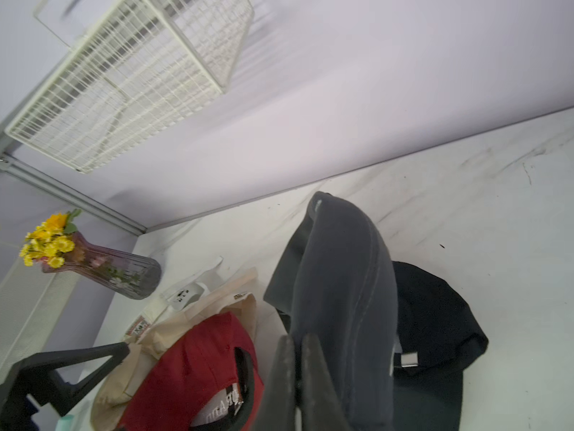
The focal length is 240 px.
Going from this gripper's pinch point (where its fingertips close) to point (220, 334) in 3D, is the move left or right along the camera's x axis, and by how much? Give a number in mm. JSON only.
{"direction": "left", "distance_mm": 112}

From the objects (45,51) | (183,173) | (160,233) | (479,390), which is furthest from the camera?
(160,233)

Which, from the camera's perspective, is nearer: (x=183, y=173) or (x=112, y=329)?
(x=183, y=173)

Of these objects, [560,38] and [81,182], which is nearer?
[560,38]

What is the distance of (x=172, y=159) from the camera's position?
0.57 metres

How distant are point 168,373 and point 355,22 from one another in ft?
1.78

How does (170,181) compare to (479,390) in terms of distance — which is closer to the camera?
(479,390)

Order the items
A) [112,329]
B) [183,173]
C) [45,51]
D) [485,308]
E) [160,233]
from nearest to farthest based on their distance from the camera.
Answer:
[485,308] → [45,51] → [183,173] → [112,329] → [160,233]

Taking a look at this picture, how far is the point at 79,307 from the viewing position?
0.69m

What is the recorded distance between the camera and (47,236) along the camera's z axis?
0.49m

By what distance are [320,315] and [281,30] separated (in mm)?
347

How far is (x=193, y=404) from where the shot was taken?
0.38m

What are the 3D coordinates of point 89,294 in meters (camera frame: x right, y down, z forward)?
(-0.558, 0.209, 0.710)

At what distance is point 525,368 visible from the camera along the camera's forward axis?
25.8cm

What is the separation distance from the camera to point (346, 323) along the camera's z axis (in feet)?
0.33

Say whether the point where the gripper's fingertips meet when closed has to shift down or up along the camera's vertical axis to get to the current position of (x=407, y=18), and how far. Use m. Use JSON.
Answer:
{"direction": "up", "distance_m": 0.279}

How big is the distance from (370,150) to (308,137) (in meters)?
0.13

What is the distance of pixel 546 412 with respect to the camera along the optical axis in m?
0.24

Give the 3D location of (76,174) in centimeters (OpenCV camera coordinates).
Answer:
(-55.7, -10.3, 65.9)

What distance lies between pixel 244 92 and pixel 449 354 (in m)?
0.43

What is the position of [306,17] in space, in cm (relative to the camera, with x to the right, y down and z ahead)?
(2.6, -23.7, 30.3)

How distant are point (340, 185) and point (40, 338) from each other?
703mm

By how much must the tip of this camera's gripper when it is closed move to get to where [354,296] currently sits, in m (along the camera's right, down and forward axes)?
(0.026, -0.015, 0.010)

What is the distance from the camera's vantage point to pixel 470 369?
282 mm

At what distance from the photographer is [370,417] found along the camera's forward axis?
10.1 centimetres

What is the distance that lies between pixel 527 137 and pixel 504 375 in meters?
0.32

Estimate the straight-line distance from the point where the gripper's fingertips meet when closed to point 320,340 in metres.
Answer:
0.01
